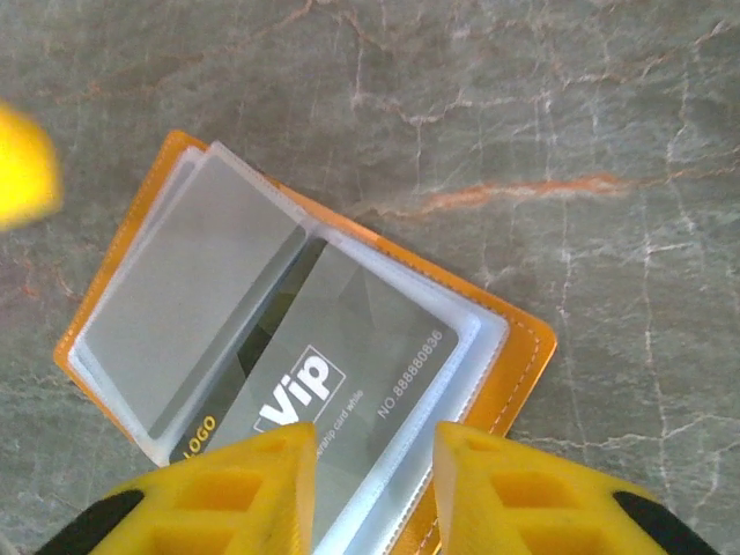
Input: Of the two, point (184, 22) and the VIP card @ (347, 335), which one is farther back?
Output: Point (184, 22)
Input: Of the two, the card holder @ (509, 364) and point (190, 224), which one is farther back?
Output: Point (190, 224)
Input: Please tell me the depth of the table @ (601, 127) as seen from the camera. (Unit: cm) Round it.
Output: 12 centimetres
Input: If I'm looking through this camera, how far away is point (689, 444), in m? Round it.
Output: 0.10 metres
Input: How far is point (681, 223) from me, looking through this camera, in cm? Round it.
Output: 11 centimetres
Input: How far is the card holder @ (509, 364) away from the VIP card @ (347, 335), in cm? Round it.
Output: 4 centimetres
